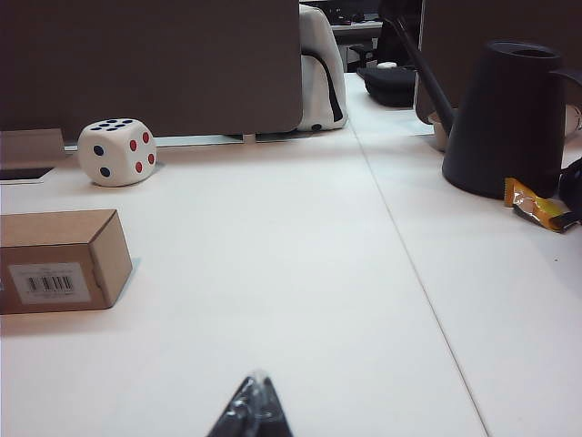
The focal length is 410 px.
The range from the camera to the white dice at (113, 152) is 57.6 cm.
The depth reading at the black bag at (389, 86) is 94.6 cm.
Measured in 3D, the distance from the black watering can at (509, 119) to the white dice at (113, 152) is 51.1 cm.
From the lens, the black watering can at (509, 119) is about 48.3 cm away.
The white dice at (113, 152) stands 8.1 cm high.
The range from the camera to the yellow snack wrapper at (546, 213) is 45.4 cm.
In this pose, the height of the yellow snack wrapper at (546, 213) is 2.5 cm.
